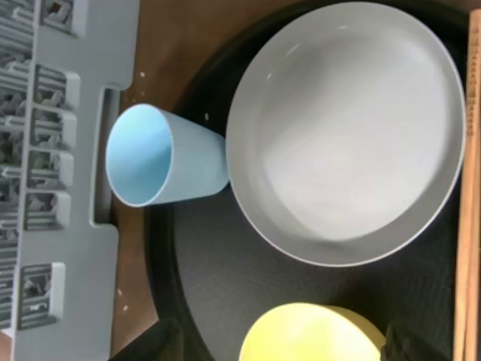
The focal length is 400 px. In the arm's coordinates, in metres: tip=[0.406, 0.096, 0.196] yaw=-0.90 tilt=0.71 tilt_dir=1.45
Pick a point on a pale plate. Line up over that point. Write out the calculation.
Pale plate: at (345, 136)
Spot straight below the gripper: (439, 260)
Gap right in the image: about -0.065 m
Gap up in the image: about 0.089 m
Image right, in the arm's axes = (cos(yaw), sin(yaw)) = (cos(-0.90), sin(-0.90)) = (0.622, -0.783)
Image up, in the arm's axes = (-sin(yaw), cos(yaw)) = (0.783, 0.622)
Move = gap right * image right + gap up * image up = -0.065 * (0.622, -0.783) + 0.089 * (0.783, 0.622) = (0.029, 0.106) m
Goal = tip + move = (0.406, 0.096) + (0.029, 0.106) = (0.435, 0.202) m
Length of the move = sqrt(0.029^2 + 0.106^2) = 0.110 m
Lined up to begin with (within 0.02 m)? 0.110 >= 0.02, so no
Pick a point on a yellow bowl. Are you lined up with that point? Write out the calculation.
Yellow bowl: at (309, 355)
Spot straight below the gripper: (439, 260)
Gap right in the image: about -0.092 m
Gap up in the image: about -0.076 m
Image right, in the arm's axes = (cos(yaw), sin(yaw)) = (cos(-0.90), sin(-0.90)) = (0.622, -0.783)
Image up, in the arm's axes = (-sin(yaw), cos(yaw)) = (0.783, 0.622)
Move = gap right * image right + gap up * image up = -0.092 * (0.622, -0.783) + (-0.076) * (0.783, 0.622) = (-0.117, 0.025) m
Goal = tip + move = (0.406, 0.096) + (-0.117, 0.025) = (0.289, 0.121) m
Length of the move = sqrt((-0.117)^2 + 0.025^2) = 0.120 m
Lined up (within 0.02 m)? 0.120 >= 0.02, so no
